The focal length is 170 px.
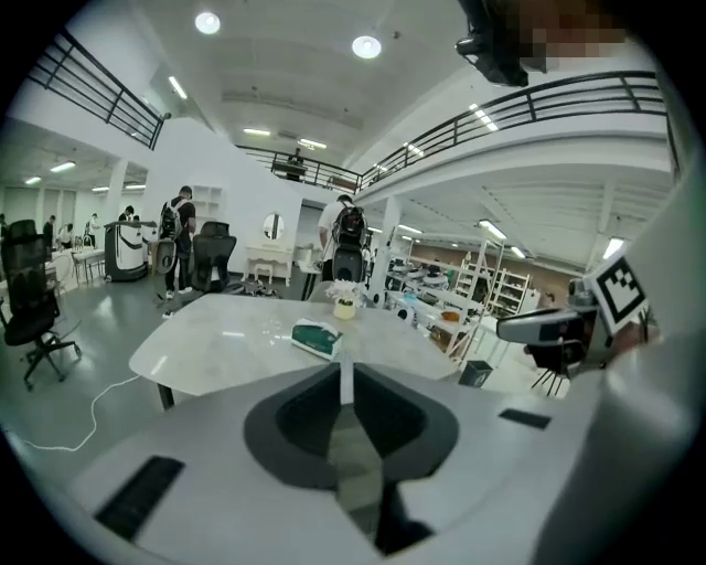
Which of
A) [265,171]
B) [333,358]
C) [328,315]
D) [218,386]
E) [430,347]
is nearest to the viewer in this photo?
[218,386]

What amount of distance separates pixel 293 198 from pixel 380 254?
7.886ft

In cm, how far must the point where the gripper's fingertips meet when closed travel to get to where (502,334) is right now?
19.2

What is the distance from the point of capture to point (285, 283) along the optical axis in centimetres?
365.0

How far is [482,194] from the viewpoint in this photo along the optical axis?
224.8cm

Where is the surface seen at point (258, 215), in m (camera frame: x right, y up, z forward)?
(-2.026, 1.470, 3.264)

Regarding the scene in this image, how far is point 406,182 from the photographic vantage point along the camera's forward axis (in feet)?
9.393

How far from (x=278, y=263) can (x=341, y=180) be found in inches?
154.46

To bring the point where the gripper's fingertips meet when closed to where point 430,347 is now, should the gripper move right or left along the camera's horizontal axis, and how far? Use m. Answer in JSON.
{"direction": "right", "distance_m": 0.375}

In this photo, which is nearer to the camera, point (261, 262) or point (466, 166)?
point (466, 166)

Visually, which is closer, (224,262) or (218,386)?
(218,386)

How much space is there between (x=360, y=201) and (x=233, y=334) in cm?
522.3

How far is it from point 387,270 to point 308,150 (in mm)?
7675

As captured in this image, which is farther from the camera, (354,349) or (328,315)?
(328,315)

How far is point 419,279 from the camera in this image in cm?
277.9

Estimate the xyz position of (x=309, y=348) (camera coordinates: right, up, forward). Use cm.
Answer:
(-14.0, -22.5, 53.7)

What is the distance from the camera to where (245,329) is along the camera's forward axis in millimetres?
573

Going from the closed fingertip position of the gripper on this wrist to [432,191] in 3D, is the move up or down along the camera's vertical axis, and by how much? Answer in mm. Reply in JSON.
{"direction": "up", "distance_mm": 1670}

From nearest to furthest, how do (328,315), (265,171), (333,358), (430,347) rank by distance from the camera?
(333,358), (430,347), (328,315), (265,171)

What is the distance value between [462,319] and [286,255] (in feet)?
11.177

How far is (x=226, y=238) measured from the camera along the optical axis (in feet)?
5.322

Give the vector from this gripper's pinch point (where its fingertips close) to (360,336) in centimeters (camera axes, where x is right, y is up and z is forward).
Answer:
(3.4, -18.7, 61.2)

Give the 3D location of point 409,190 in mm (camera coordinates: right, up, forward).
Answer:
(1109, 1729, 2803)

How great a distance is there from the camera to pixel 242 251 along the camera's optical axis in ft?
10.735

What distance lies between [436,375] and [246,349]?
661 mm

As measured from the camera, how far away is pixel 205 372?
327 mm

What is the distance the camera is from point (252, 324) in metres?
0.614
